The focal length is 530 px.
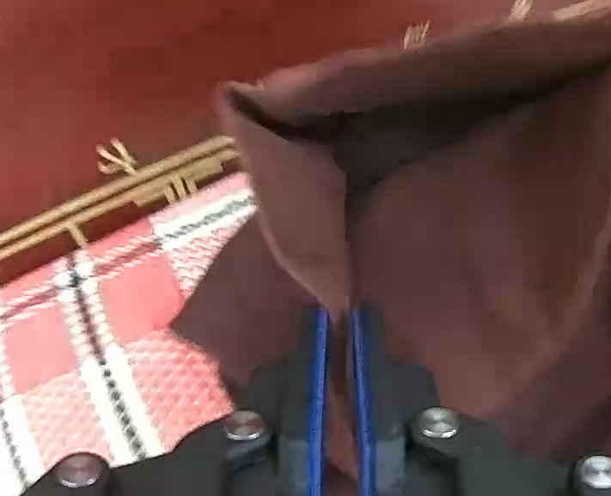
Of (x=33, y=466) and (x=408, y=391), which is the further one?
(x=33, y=466)

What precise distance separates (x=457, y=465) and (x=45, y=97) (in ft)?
0.553

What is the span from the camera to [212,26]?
0.176 metres

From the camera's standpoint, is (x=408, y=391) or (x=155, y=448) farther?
(x=155, y=448)

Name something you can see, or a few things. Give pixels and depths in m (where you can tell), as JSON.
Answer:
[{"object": "red plaid bedcover", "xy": [58, 339], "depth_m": 0.191}, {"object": "dark maroon cloth garment", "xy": [529, 183]}]

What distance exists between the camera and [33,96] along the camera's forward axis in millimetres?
162

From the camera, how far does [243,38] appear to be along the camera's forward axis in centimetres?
18.6

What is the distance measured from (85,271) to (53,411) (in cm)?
6.1

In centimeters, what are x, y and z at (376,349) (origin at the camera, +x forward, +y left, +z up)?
(10.3, -1.4, -2.0)

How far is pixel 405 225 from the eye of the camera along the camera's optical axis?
0.517 ft

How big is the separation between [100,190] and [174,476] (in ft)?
0.525

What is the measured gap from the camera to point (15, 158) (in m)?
0.175

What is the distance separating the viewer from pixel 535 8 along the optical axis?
0.796 ft

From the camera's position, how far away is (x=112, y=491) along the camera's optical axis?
2.82 inches

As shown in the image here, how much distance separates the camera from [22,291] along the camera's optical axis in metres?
0.207

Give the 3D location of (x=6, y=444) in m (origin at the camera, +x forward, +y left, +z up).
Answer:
(0.167, 0.112, -0.075)

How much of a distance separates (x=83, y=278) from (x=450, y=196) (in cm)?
14.7
